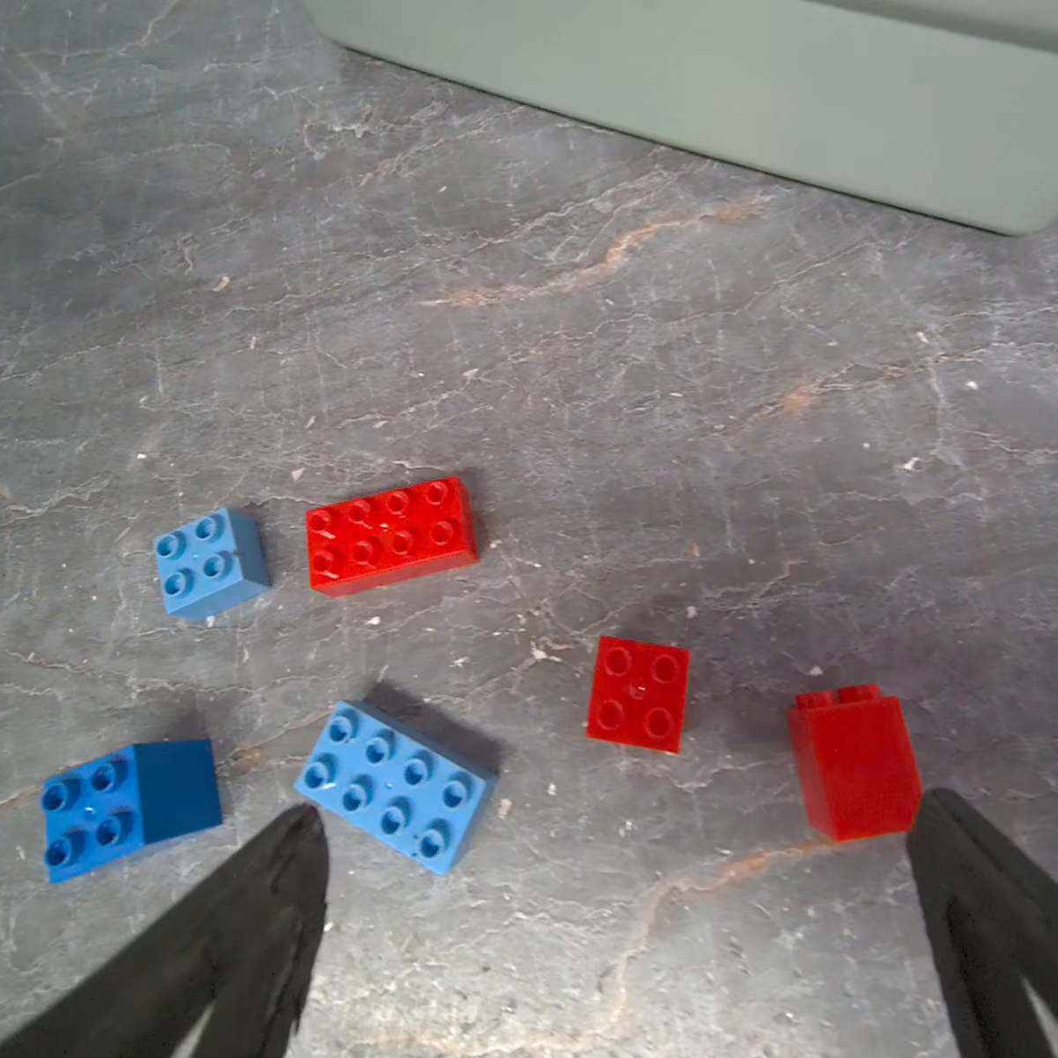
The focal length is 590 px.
Determine the length of the light-blue lego brick located at (377, 775). Give it in centimetres. Digits only.
6.6
Distance of the light-blue lego brick located at (377, 775) from the lens, in centimetres? Digits only.
21.5
